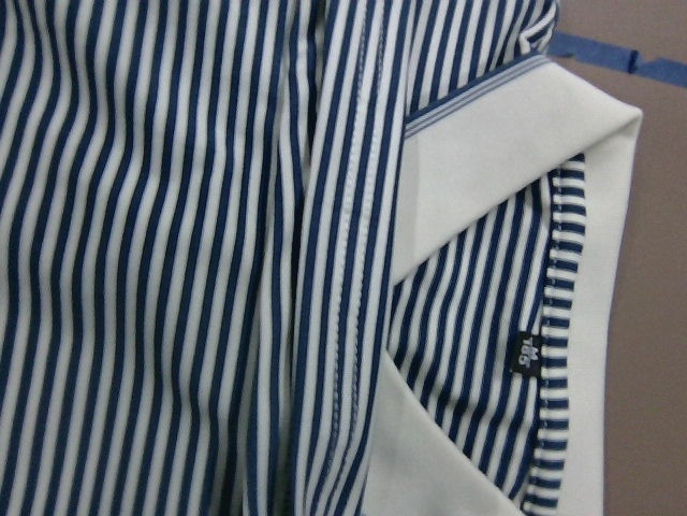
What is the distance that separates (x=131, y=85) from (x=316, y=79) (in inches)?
2.23

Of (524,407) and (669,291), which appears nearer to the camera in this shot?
(524,407)

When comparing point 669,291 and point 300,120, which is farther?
point 669,291

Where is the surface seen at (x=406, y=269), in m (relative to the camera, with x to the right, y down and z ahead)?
(0.020, 0.004, 0.164)

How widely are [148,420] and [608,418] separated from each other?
161 mm

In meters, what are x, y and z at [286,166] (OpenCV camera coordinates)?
(-0.018, -0.028, 0.156)

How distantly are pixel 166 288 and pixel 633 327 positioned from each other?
168 millimetres

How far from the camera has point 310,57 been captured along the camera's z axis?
163 mm

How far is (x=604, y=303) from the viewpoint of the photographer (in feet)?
0.592

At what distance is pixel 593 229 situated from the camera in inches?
7.00

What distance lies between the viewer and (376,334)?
15.5 cm

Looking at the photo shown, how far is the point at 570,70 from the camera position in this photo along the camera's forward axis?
0.618 feet

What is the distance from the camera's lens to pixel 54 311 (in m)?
0.146

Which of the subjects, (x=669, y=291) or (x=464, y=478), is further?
(x=669, y=291)

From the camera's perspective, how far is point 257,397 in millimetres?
147

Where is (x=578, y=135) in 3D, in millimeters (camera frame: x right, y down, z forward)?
(81, -42, 173)

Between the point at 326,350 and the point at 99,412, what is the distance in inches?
2.75

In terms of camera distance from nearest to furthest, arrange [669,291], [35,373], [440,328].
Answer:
[35,373], [440,328], [669,291]

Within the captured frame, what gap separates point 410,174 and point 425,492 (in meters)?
0.105

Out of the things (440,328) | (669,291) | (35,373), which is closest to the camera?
(35,373)

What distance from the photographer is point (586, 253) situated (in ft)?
0.580

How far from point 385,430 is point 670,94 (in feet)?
0.563

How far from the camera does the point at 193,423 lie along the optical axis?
152mm
